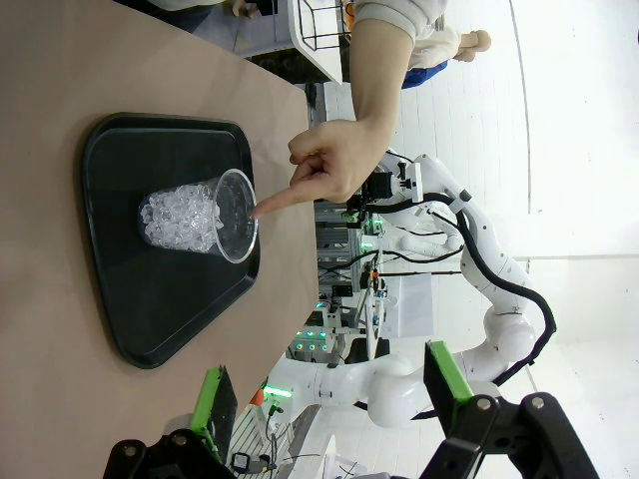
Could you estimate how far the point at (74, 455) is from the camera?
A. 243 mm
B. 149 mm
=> A.
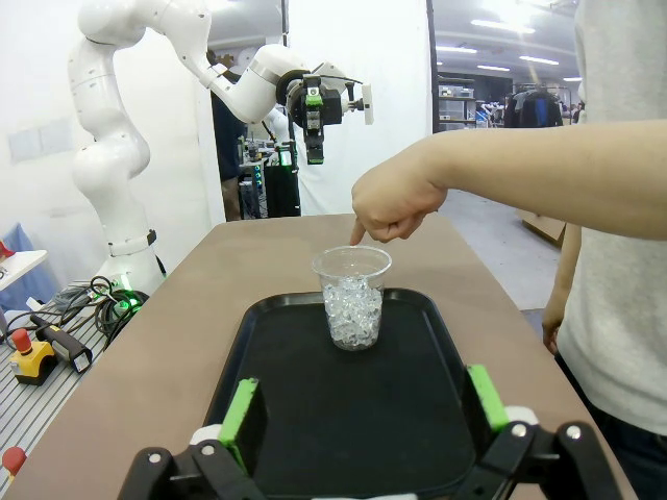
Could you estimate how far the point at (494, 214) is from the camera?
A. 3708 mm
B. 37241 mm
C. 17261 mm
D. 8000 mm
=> A.
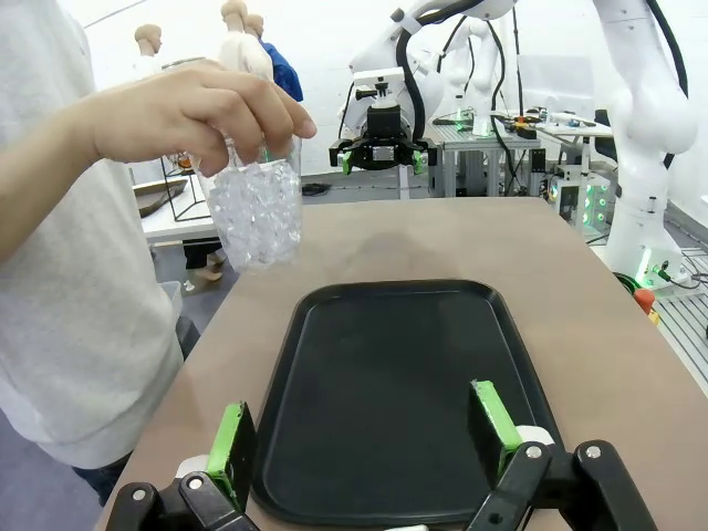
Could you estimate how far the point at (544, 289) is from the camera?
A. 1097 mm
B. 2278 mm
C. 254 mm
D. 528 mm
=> D.
